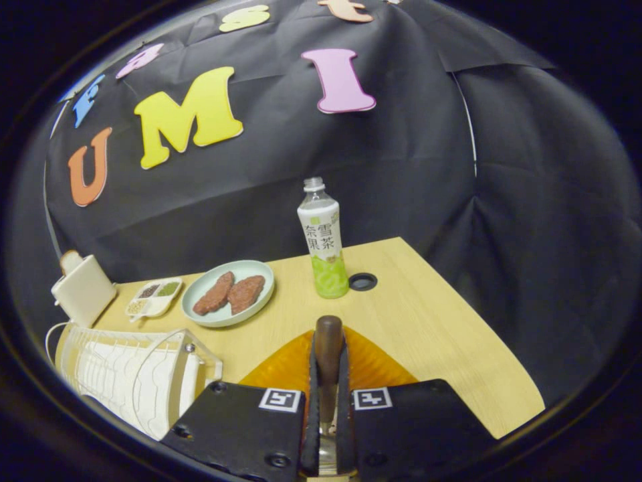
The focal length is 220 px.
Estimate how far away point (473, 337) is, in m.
0.211
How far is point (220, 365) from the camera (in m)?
0.222
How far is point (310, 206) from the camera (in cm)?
27.5
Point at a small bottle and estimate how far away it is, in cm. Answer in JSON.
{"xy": [318, 211], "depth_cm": 27.2}
